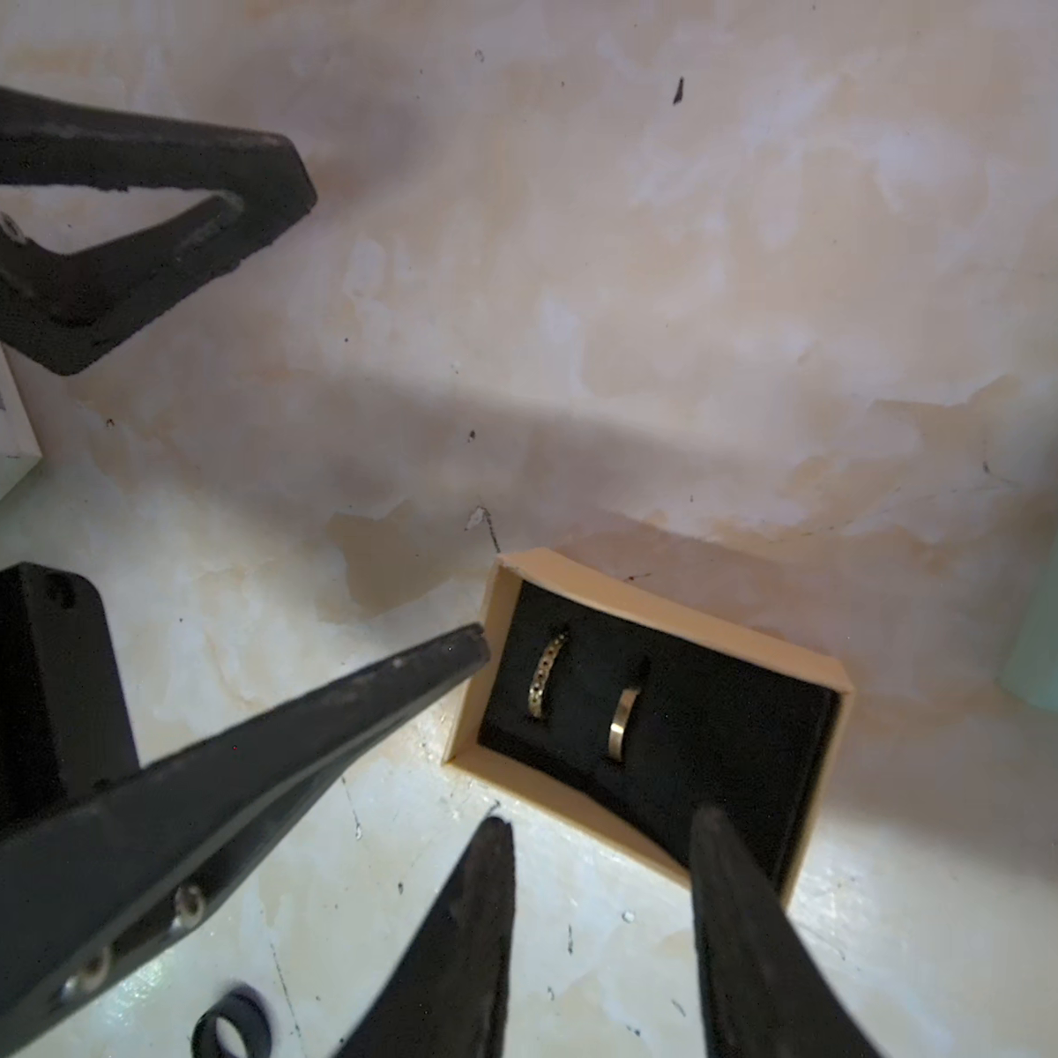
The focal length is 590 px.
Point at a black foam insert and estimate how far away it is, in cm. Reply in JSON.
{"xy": [727, 733], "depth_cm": 12.1}
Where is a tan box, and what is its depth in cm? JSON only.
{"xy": [575, 589], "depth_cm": 13.0}
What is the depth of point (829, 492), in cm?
13.8
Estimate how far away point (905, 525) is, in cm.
13.3
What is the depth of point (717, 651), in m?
0.122
